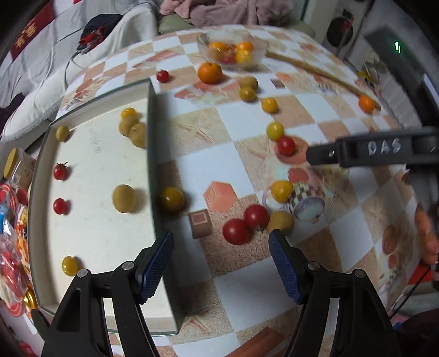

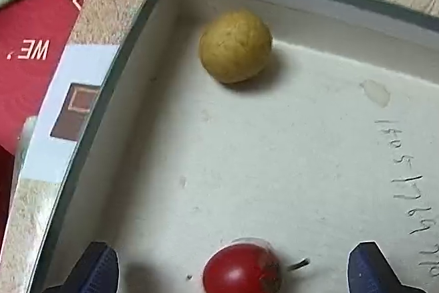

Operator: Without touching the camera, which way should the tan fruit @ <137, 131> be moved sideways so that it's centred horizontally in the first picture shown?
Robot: right
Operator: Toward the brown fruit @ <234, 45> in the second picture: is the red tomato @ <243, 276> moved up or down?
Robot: up
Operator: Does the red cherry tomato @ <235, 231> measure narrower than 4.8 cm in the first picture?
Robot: Yes
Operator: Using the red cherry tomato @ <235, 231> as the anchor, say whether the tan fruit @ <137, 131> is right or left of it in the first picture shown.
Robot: left
